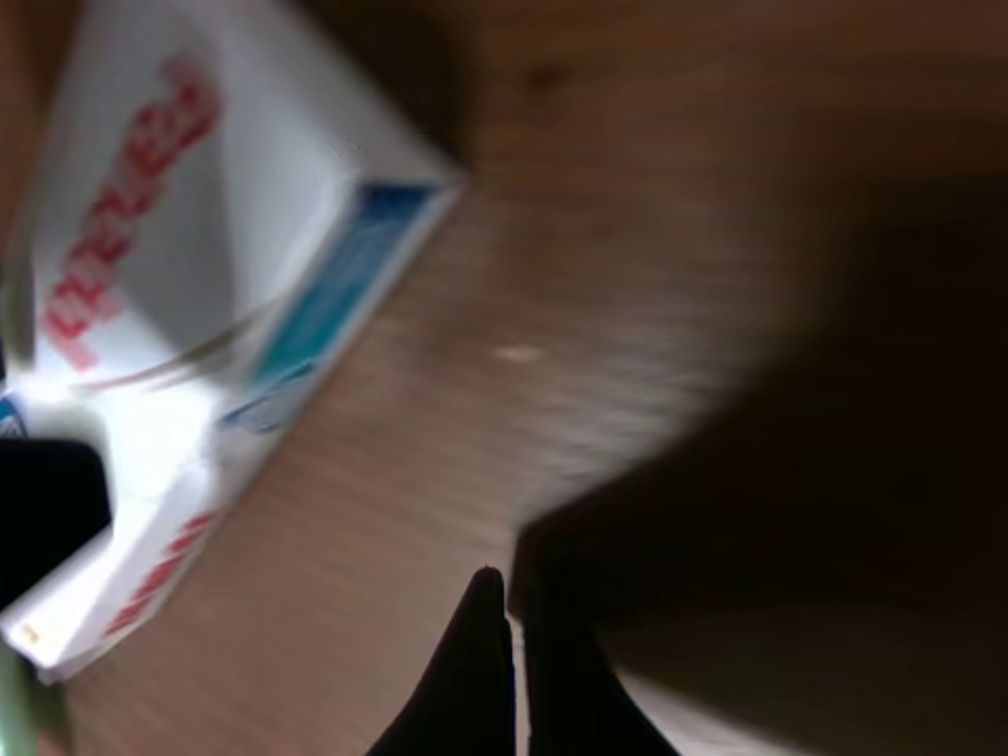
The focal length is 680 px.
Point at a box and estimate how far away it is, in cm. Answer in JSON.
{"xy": [244, 192], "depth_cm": 8.0}
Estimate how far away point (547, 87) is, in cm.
8.5
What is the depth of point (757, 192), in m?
0.075
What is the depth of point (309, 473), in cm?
11.8
